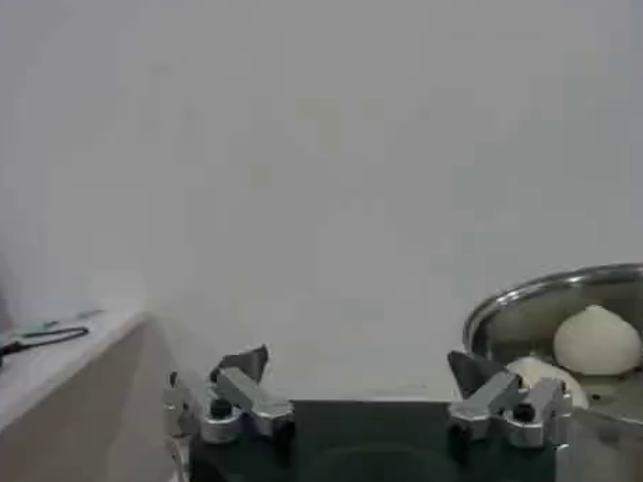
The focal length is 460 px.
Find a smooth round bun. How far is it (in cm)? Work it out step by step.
Location: (596, 338)
Edges: (597, 306), (597, 375)
Apparent span = 375 - 306 = 69 px
Real span ≈ 6.2 cm
Depth = focal length × real span / apparent span = 460 × 6.2 / 69 = 41.3 cm
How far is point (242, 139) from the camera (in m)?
0.71
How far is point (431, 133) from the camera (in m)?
0.68
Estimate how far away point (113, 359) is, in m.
0.81
